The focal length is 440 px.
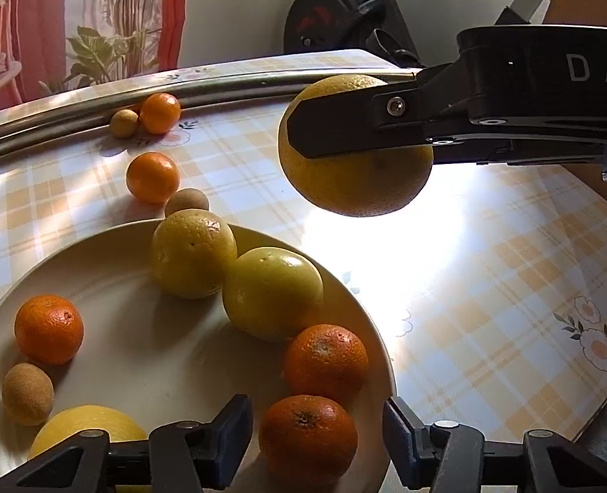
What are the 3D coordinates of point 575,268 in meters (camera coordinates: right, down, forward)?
(0.219, 0.012, 0.302)

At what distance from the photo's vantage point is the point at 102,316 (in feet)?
0.651

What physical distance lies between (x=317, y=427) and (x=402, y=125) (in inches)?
3.94

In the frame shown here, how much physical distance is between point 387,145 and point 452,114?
24 millimetres

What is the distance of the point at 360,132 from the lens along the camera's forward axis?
0.121 meters

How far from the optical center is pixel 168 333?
0.662 feet

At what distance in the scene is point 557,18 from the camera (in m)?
0.434

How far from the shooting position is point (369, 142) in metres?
0.120

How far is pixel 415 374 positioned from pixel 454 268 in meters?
0.094

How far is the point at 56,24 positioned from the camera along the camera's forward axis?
0.641m

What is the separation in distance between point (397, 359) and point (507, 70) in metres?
0.168

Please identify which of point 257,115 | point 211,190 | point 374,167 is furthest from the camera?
point 257,115

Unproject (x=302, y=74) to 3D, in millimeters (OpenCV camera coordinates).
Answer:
(-2, -185, 442)

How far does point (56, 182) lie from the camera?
28.9 centimetres

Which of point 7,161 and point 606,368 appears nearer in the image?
point 606,368

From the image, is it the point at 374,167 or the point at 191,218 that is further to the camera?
the point at 191,218

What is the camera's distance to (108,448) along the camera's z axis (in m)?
0.084

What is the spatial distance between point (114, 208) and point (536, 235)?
0.324m

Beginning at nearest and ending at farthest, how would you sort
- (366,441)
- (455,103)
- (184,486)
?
1. (184,486)
2. (455,103)
3. (366,441)

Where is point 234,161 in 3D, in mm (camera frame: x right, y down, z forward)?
(-54, -67, 334)

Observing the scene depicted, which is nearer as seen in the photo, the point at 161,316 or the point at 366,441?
the point at 366,441

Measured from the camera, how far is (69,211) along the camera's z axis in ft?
0.873

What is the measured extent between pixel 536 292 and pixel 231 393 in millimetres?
217
